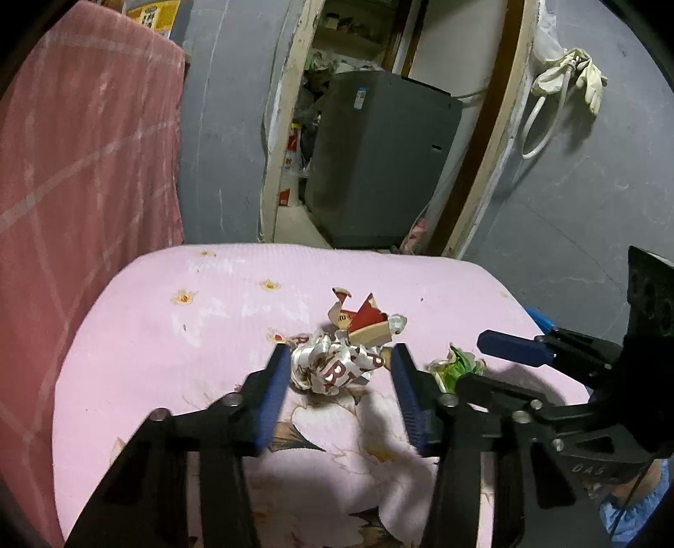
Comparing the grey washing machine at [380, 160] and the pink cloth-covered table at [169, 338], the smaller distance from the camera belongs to the pink cloth-covered table.
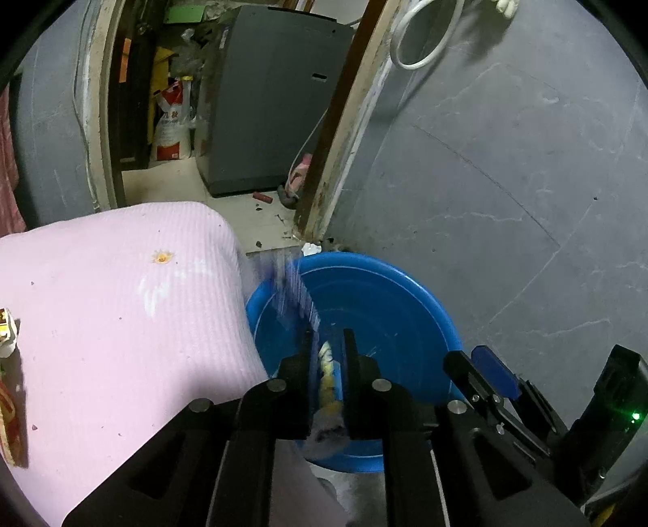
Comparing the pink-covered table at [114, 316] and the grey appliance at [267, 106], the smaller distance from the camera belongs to the pink-covered table.
